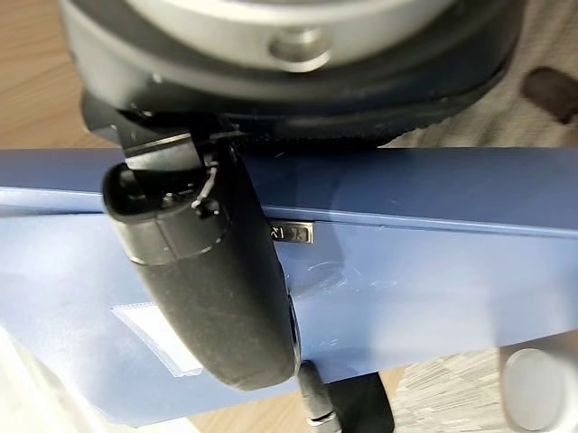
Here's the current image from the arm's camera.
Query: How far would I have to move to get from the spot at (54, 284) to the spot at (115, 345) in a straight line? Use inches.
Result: roughly 2.2 in
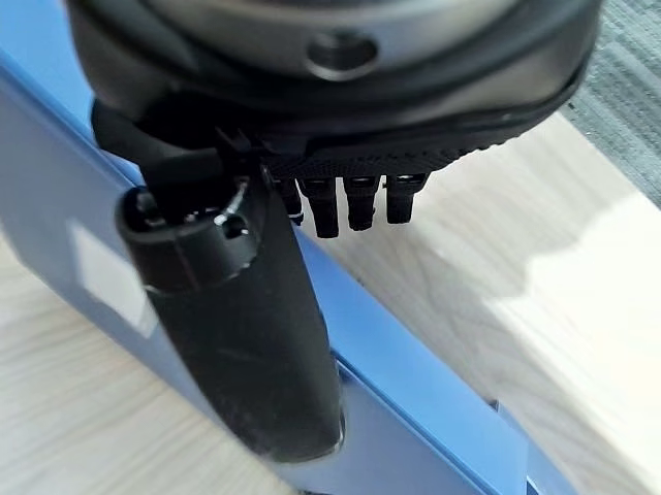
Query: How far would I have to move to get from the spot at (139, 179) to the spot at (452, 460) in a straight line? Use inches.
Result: roughly 5.7 in
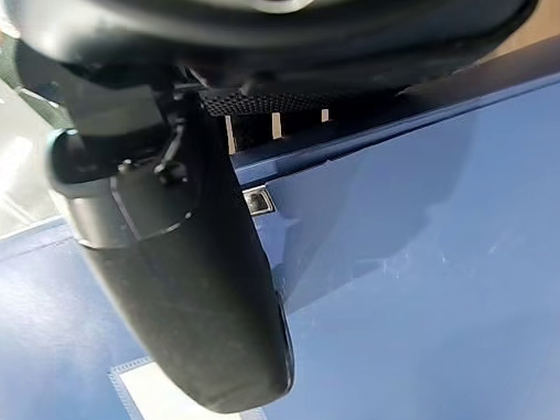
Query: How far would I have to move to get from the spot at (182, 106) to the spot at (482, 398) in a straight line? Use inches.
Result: roughly 6.6 in
